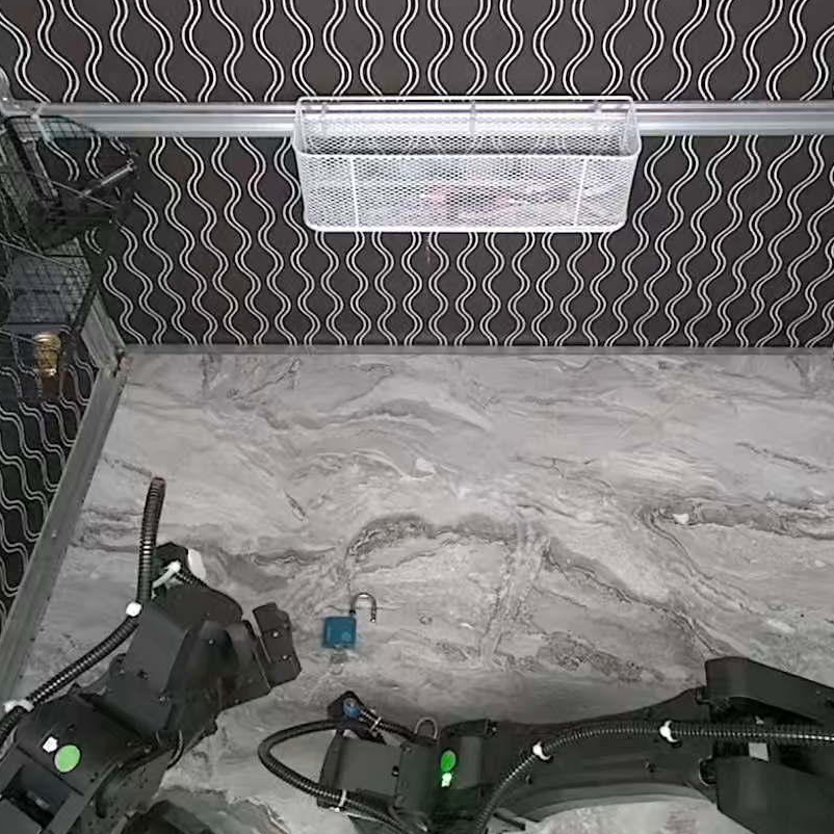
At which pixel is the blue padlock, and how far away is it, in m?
(345, 632), 0.923 m
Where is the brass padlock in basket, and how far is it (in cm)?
(45, 341), 82.3 cm
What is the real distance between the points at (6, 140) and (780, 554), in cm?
108.0
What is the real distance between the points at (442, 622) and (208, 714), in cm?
39.9
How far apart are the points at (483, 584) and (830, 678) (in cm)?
41.9
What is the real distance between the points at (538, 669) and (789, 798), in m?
0.469
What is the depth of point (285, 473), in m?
1.075
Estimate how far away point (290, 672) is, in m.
0.663
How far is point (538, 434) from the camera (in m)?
1.125
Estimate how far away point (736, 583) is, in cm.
97.7
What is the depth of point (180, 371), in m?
1.198
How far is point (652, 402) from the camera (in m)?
1.162
